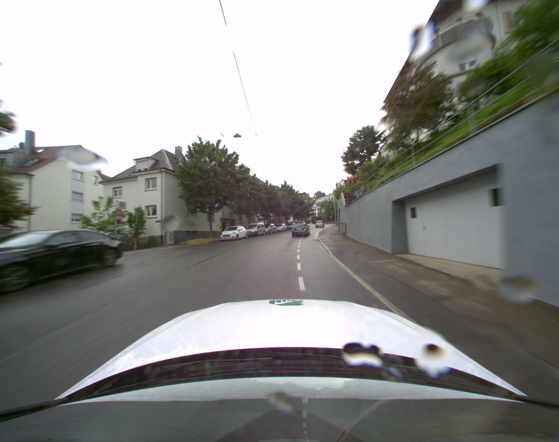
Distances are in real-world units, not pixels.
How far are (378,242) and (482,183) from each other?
5.38m

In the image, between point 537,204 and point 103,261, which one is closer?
point 537,204

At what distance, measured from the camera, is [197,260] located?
27.4 feet

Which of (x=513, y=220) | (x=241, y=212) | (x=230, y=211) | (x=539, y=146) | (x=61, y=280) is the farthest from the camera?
(x=230, y=211)

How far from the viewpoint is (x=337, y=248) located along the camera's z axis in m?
11.0

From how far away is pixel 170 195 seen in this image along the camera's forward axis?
2153 centimetres

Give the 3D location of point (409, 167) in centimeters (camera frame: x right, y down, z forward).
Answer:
(515, -211, 855)

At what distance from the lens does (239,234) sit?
21.7 m

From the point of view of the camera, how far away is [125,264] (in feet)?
25.9

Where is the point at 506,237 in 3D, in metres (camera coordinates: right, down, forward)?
(4.24, 0.33, 3.97)

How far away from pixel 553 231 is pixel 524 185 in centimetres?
90

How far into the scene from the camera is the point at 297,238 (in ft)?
61.9

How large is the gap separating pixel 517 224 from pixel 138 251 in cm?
1555

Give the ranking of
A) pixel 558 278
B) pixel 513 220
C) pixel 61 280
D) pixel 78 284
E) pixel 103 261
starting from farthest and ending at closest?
pixel 103 261
pixel 61 280
pixel 78 284
pixel 513 220
pixel 558 278

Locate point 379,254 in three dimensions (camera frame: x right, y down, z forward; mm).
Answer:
(3900, 1389, 8499)

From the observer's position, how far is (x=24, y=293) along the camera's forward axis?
4876 millimetres

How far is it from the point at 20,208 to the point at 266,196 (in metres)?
28.4

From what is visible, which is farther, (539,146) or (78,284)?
(78,284)

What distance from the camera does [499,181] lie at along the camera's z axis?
13.6 ft

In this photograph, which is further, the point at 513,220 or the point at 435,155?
the point at 435,155

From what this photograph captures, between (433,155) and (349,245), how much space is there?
258 inches

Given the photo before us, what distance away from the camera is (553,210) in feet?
10.7

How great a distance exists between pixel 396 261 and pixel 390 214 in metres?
2.53
